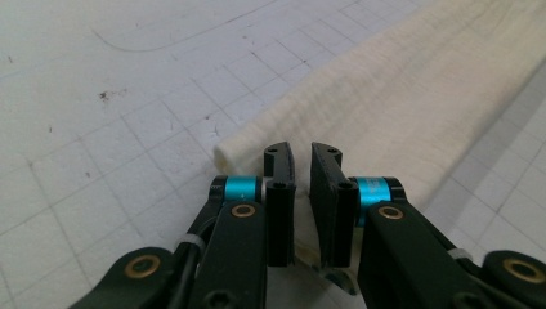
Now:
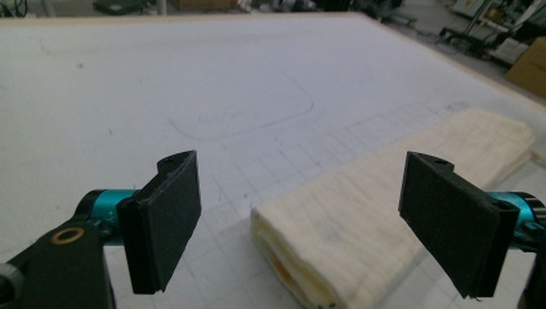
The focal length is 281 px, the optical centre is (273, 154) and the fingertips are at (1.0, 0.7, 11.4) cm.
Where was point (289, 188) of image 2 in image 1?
[267, 99]
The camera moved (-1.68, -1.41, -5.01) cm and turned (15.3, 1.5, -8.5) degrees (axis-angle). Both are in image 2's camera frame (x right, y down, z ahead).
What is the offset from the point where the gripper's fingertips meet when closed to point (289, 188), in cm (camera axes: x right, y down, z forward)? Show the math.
Same point in image 1: (267, 99)
Lens distortion: small
Without the rotation = (267, 99) rotated by (-15.3, -1.5, 8.5) degrees = (262, 174)
Parallax in x = 262 - 289 = -27 px
Pixels from centre = 262 - 273 = -11 px
Depth = (focal length × move right - pixels from centre × move ahead) / parallax = (281 × (-1.68) - (-11) × (-5.01)) / (-27) = (-472.08 - 55.11) / (-27) = -527.19 / (-27) = 19.5 cm
Right of the camera = (x - centre x) × depth / focal length = (289 - 273) × 19.5 / 281 = 1.1 cm
Down from the camera = (y - centre y) × depth / focal length = (188 - 154) × 19.5 / 281 = 2.4 cm
Offset = (right, down, depth) - fingertips = (1.1, 2.4, 19.5) - (1.0, 0.7, 11.4) = (0.1, 1.7, 8.1) cm
Would the fingertips close on that exact spot? no
